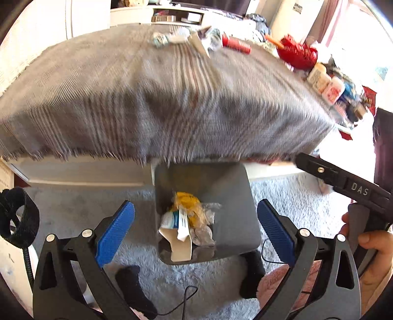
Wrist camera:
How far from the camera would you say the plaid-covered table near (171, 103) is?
7.1 in.
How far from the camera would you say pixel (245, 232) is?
10.1 in.
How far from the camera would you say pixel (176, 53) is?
9.3 in.
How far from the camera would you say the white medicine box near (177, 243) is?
9.2 in.
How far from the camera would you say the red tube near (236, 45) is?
12.8 in.
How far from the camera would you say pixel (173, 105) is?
7.2 in.
